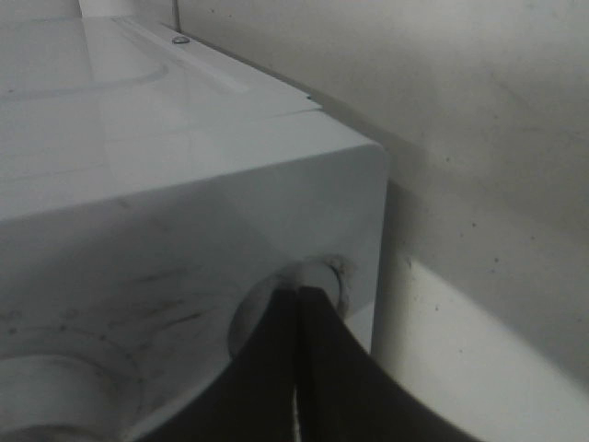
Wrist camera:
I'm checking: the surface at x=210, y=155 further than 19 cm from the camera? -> No.
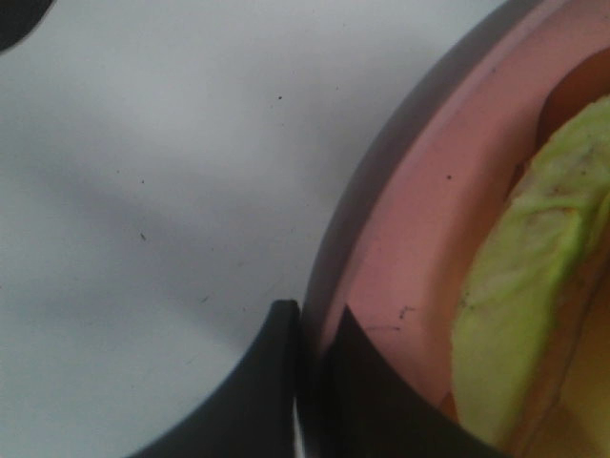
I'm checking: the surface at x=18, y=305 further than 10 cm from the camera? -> Yes.
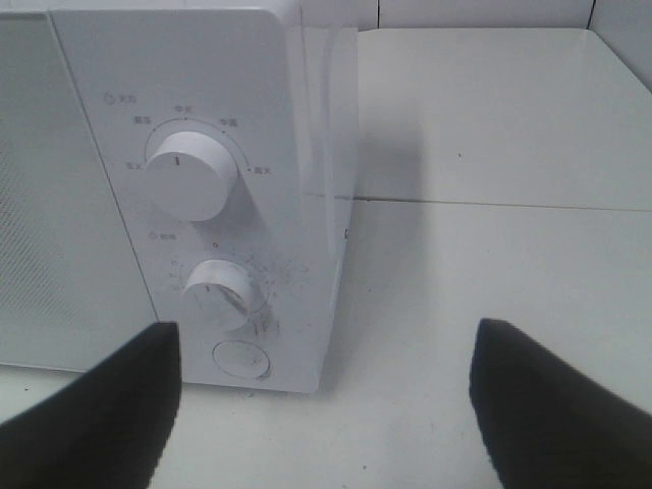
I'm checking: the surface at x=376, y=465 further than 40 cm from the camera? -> No.
